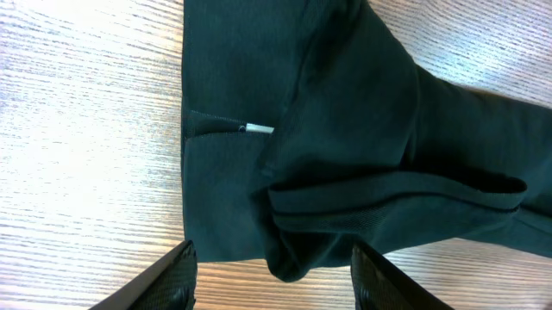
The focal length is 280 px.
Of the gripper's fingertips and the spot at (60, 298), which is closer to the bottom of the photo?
The spot at (60, 298)
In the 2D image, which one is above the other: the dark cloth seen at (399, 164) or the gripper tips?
The dark cloth seen at (399, 164)
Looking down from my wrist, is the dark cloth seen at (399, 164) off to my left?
No
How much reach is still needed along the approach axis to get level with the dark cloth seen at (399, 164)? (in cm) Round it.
Roughly 10cm
